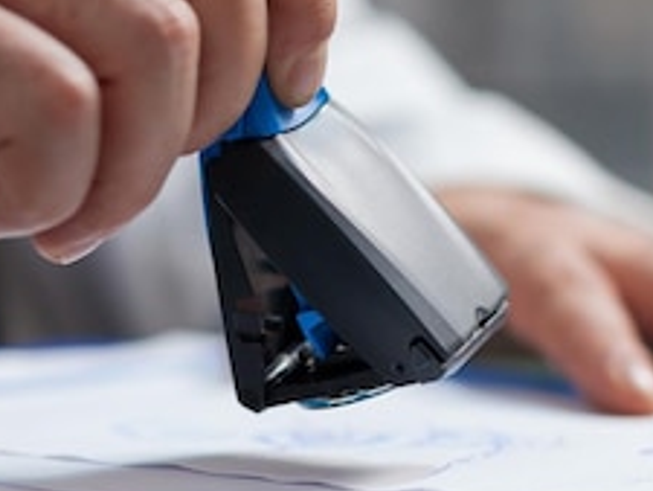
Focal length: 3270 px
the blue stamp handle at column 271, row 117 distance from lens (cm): 76.5
